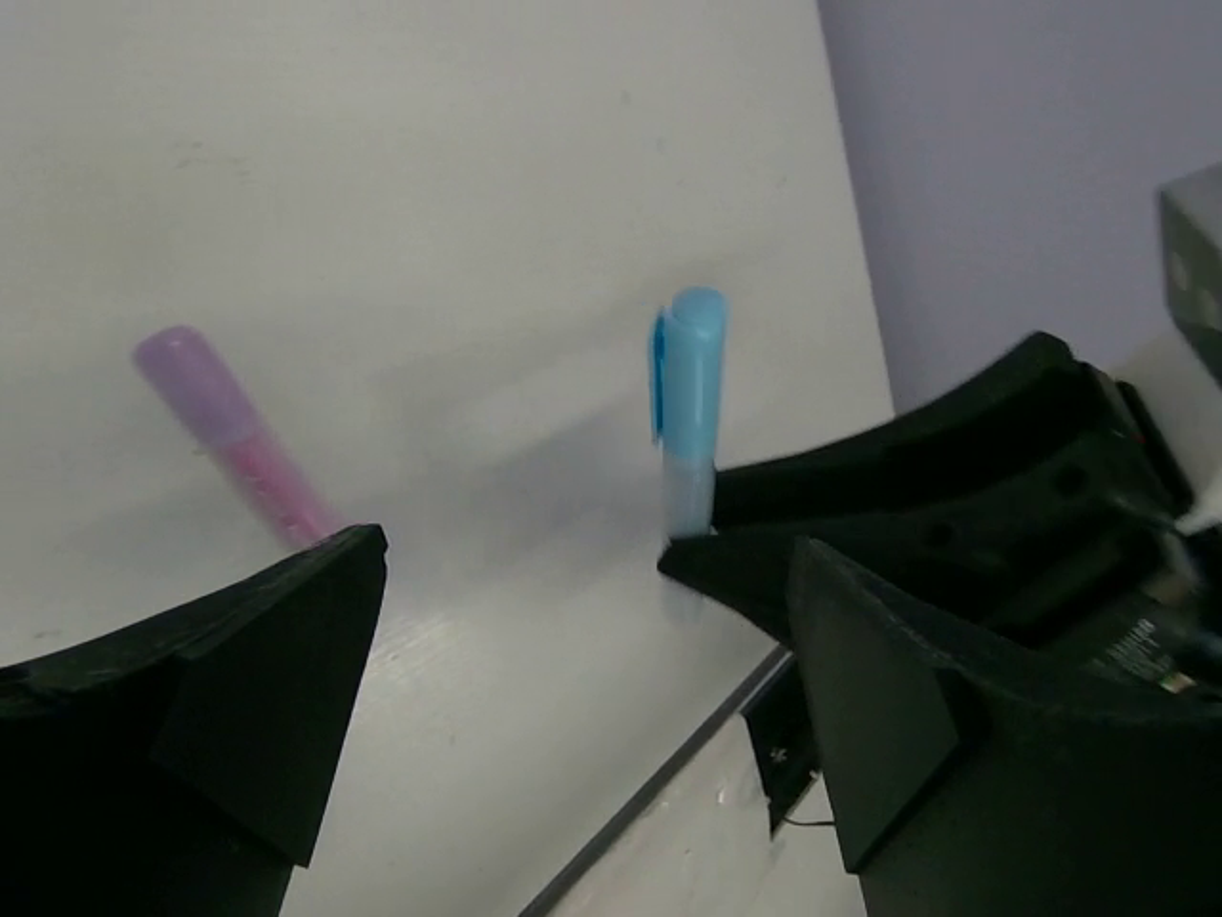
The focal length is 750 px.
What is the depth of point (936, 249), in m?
0.69
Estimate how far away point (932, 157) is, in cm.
66.1
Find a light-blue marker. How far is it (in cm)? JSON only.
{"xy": [690, 329], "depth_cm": 17.3}
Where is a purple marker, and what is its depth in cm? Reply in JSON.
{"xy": [180, 363], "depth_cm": 26.4}
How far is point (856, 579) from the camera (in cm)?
11.6
